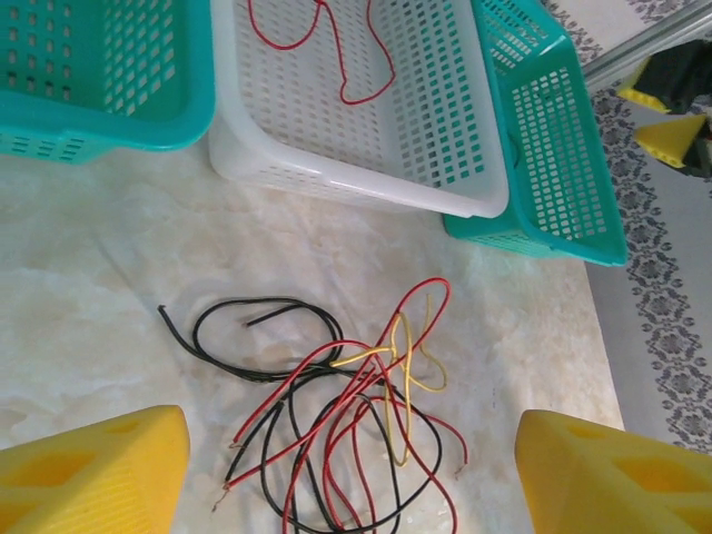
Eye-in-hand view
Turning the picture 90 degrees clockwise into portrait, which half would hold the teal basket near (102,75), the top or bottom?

top

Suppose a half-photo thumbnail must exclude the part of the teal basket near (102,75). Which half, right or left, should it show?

right

